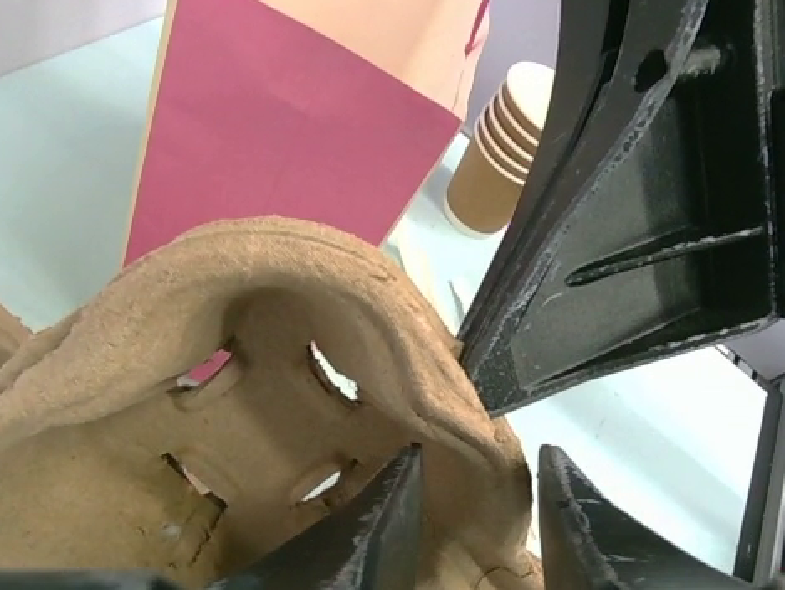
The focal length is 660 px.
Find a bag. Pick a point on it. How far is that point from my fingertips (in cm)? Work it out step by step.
Where the fingertips would meet: pixel (478, 462), depth ~ 14.9 cm
Bag: pixel (307, 101), depth ~ 25.4 cm
Forward = object depth - fingertip depth = 25.4 - 14.9 = 10.5 cm
Right of the fingertips ~ -6.8 cm
Down from the fingertips ~ -12.8 cm
Distance = sqrt(forward**2 + right**2 + down**2) = sqrt(10.5**2 + (-6.8)**2 + (-12.8)**2) = 17.9 cm
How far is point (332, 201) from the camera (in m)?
0.295
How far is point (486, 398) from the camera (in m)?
0.142
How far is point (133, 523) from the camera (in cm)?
14.8
